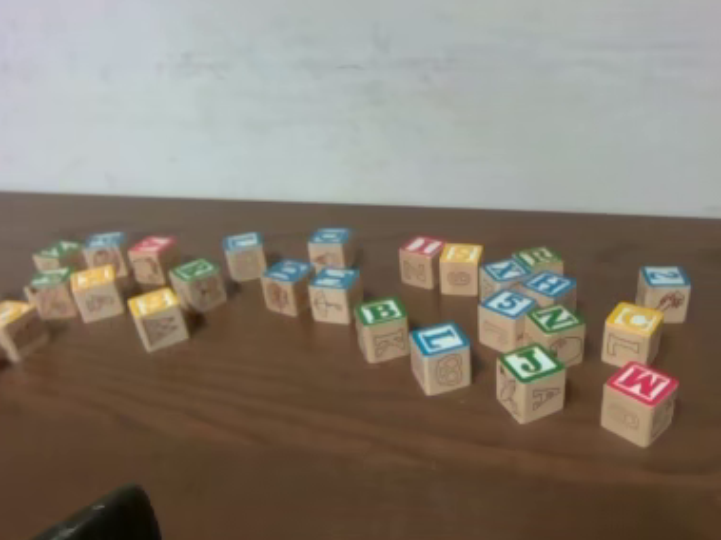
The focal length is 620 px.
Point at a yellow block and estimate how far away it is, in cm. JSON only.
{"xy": [634, 318], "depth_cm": 39.3}
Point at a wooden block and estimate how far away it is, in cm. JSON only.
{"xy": [638, 392], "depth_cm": 33.2}
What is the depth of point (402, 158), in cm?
62.3
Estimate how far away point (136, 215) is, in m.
0.66
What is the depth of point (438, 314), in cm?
46.5
